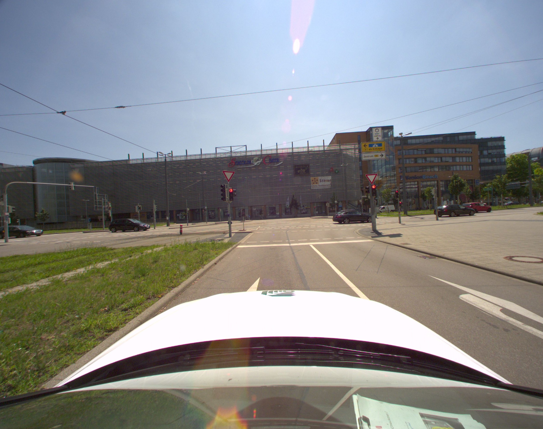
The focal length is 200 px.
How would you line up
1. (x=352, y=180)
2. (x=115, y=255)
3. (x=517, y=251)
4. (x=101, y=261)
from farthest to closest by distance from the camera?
(x=352, y=180) > (x=115, y=255) > (x=101, y=261) > (x=517, y=251)

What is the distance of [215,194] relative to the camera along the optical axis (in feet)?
231

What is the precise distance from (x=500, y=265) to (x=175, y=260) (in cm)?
877

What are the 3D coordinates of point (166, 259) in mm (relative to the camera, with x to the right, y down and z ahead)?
(-3660, 1522, 6855)

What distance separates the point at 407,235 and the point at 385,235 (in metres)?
1.14

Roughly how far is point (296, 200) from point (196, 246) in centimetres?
5335

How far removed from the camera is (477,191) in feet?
218

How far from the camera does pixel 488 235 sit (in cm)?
859

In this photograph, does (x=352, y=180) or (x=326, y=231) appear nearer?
(x=326, y=231)

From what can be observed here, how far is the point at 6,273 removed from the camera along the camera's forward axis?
6.08 m

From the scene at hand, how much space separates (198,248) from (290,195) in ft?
201

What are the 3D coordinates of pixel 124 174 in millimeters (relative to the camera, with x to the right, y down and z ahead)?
(-54136, -13897, 73170)

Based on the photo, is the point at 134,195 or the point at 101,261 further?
the point at 134,195

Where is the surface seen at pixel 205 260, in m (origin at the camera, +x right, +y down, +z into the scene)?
(-2.19, 1.44, 6.37)

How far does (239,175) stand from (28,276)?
66.3 m

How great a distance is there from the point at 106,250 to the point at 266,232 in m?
9.62

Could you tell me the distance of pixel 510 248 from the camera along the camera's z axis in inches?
249

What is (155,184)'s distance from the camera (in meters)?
71.3

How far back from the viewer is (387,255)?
6.83 m

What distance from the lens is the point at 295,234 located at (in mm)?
13816

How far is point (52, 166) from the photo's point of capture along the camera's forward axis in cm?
7269

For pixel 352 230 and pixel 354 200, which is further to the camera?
pixel 354 200

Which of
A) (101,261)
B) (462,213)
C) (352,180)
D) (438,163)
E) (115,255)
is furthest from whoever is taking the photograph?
(438,163)
